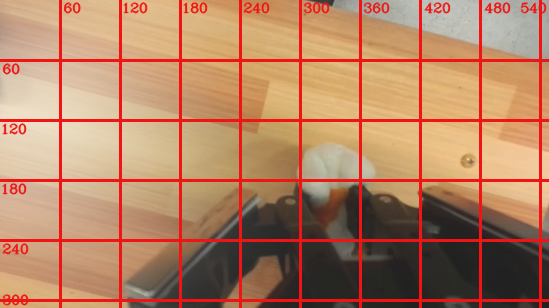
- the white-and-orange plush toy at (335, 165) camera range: 15.6 cm
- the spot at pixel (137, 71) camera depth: 18.4 cm
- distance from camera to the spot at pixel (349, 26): 17.8 cm
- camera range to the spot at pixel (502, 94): 18.2 cm
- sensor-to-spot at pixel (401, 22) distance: 73.8 cm
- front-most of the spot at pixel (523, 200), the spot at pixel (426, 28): the spot at pixel (523, 200)
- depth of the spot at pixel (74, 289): 20.5 cm
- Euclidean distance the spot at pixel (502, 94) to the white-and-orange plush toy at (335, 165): 11.2 cm
